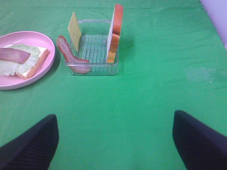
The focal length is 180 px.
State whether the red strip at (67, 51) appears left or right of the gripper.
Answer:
left
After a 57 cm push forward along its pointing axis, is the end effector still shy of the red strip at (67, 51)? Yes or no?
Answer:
no
